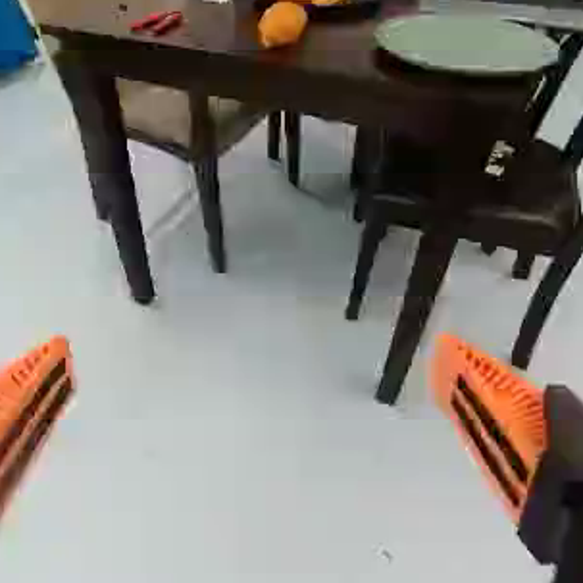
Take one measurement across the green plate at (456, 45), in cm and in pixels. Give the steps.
Real size ≈ 24.3 cm
Edge pixels: (375, 41), (556, 52)
Apparent size = √((556 − 375)² + (52 − 41)²) = 181 px
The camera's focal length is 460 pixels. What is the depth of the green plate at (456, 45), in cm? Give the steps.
Depth = focal length × real size / apparent size = 460 × 24.3 / 181 = 61.8 cm
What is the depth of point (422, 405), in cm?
98.1
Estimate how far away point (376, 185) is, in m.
0.907
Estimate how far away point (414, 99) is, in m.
0.573
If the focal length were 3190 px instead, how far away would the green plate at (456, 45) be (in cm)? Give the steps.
Depth = focal length × real size / apparent size = 3190 × 24.3 / 181 = 428.3 cm
